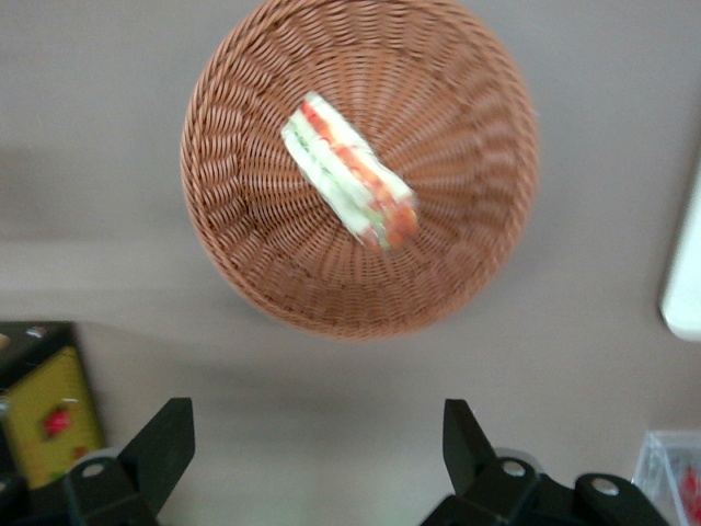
<question>With axes x forward, y left, z up, give the vector in centimeters that goes from the camera to the sandwich.</question>
<answer>(29.9, 0.4, 6.7)</answer>
